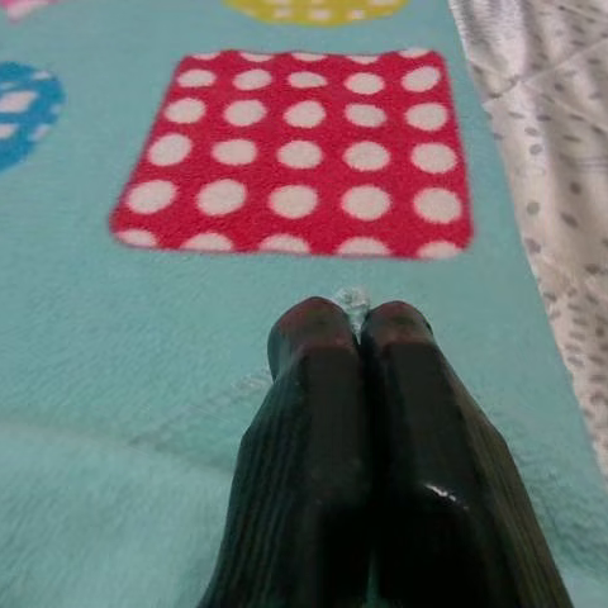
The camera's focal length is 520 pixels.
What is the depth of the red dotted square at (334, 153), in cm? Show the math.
Actual size ≈ 13.4 cm
Endpoints: (142, 153), (462, 153)
Apparent size = 462 − 142 = 320 px
Distance = focal length × actual size ÷ apparent size = 520 × 13.4 ÷ 320 = 21.8 cm
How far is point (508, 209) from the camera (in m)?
0.197
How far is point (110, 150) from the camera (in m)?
0.217
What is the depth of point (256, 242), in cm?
18.3
